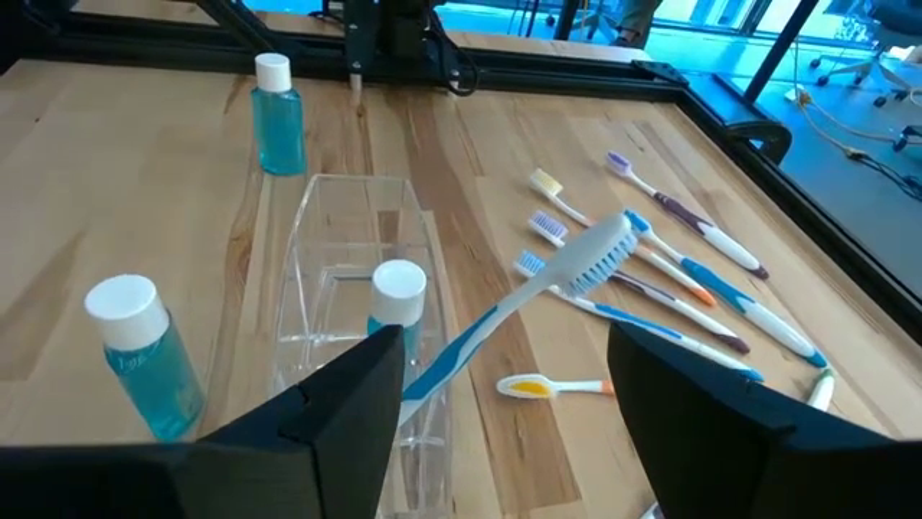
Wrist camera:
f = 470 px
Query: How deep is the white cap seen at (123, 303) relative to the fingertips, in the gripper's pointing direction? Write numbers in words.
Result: Six centimetres
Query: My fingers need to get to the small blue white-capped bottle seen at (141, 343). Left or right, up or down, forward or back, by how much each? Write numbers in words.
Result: Left by fourteen centimetres, down by four centimetres and forward by six centimetres
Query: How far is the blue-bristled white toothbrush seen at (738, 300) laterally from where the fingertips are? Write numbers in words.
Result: Right by nineteen centimetres
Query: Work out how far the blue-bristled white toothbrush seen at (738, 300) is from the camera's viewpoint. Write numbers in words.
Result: Thirty-five centimetres
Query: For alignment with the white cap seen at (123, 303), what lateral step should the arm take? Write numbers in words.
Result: Left by fourteen centimetres
